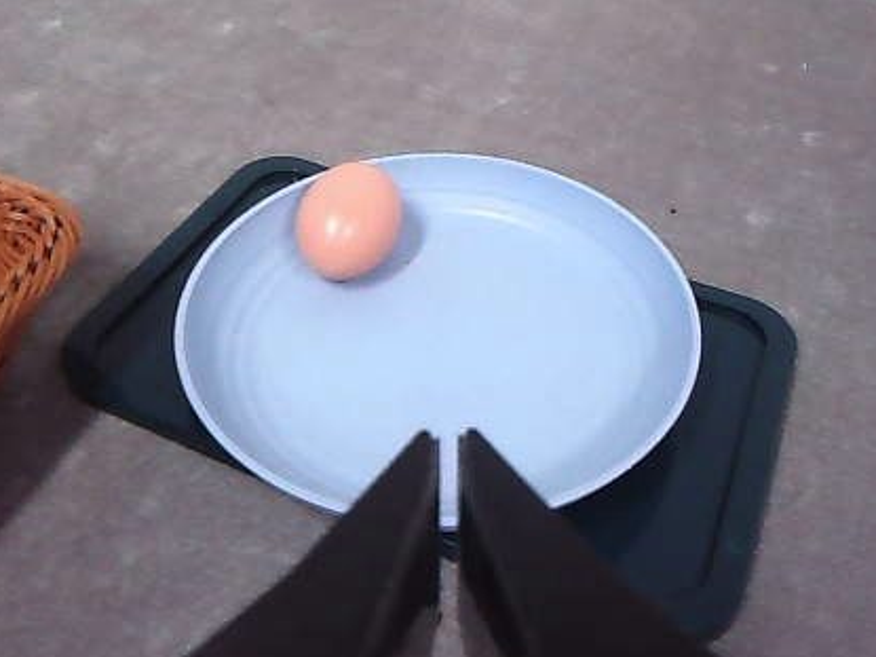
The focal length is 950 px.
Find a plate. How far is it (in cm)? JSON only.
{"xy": [526, 315], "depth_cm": 39.8}
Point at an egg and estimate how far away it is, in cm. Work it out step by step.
Pixel: (349, 216)
Edges: (307, 261), (389, 179)
Size in the image = sqrt((389 - 307)**2 + (261 - 179)**2) = 116 px
True size ~ 5.0 cm
Distance = focal length * true size / size in the image = 950 * 5.0 / 116 = 40.9 cm
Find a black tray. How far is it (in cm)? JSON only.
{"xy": [676, 518], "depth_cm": 33.4}
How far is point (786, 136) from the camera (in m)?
0.526
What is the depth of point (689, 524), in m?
0.332
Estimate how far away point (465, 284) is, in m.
0.411
